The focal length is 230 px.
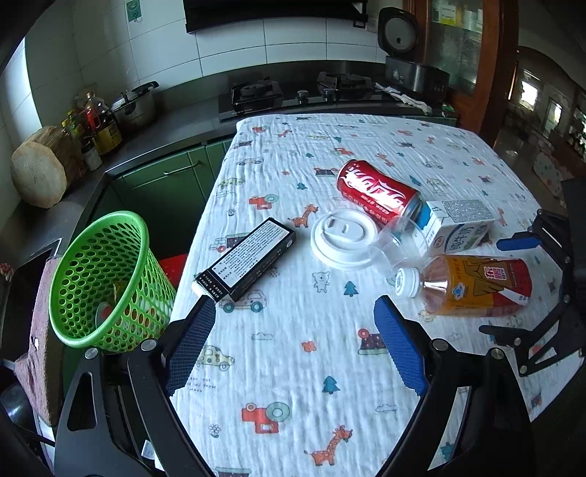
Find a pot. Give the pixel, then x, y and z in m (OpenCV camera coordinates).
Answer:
(136,106), at (-0.664, -0.540, 0.648)

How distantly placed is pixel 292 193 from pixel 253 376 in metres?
0.262

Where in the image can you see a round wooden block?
[40, 169]

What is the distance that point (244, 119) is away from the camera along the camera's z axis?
0.586 meters

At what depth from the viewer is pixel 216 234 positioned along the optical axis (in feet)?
0.994

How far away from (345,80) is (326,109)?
29.4 centimetres

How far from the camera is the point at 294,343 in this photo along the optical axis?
20.6 centimetres

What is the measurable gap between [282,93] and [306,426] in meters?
0.961

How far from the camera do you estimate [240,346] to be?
205 millimetres

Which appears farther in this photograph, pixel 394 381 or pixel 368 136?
pixel 368 136

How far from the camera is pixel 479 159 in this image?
42.7 cm

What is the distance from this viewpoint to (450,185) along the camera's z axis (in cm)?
35.3

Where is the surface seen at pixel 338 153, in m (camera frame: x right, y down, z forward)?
(0.087, -0.165, 0.423)

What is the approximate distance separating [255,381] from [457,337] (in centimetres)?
22.2

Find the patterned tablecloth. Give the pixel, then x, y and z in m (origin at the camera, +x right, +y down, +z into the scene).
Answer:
(293, 345), at (-0.002, 0.107, 0.205)

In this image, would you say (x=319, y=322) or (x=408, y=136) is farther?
(x=408, y=136)

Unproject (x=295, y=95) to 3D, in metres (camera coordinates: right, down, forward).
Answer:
(0.002, -0.572, 0.787)

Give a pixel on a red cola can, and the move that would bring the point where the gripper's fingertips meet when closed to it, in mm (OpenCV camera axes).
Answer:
(377, 195), offset (101, -86, 130)

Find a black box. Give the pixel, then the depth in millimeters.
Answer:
(245,261), 250 millimeters

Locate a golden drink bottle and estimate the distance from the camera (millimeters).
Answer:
[473, 286], 164 millimeters

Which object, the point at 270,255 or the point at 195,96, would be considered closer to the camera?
the point at 270,255

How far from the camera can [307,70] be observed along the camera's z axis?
954mm

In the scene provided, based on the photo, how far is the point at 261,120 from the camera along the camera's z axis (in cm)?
56.1
